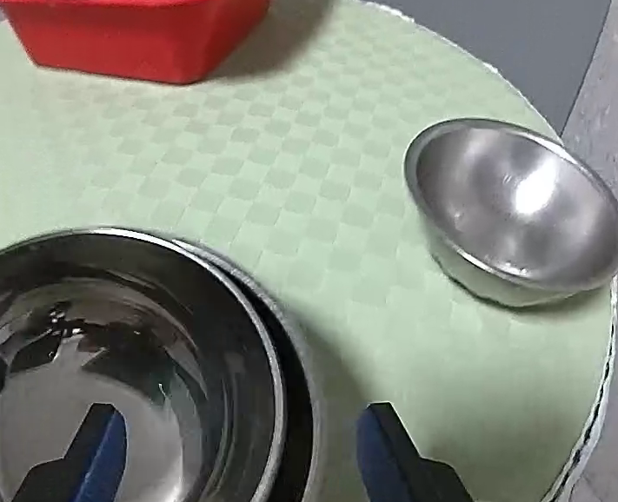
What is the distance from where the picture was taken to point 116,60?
1.115 feet

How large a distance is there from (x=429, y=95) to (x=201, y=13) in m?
0.169

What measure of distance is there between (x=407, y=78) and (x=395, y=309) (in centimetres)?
21.4

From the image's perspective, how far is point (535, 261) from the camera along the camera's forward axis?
260mm

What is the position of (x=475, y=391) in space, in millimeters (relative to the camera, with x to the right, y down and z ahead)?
(71, 58, 212)

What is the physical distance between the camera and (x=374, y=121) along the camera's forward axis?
33.8cm

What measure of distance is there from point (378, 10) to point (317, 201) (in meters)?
0.286

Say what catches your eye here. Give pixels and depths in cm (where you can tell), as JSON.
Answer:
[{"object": "large steel bowl", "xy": [110, 393]}, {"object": "small steel bowl", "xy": [519, 221], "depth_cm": 27.6}, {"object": "red basin", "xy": [145, 9], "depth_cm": 30.0}]

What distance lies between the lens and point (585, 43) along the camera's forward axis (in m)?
0.805

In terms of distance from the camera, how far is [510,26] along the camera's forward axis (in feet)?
3.075

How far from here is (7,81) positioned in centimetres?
35.0

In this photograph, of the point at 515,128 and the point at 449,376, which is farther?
the point at 515,128

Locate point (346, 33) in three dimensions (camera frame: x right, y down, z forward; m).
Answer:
(0.035, -0.183, 0.427)

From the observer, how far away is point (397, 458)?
0.094 metres

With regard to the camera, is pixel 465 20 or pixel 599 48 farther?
pixel 465 20

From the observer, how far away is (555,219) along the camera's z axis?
0.274m

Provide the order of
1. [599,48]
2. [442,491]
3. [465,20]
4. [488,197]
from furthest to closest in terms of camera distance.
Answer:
[465,20], [599,48], [488,197], [442,491]

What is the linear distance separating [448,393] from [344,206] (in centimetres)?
11.3
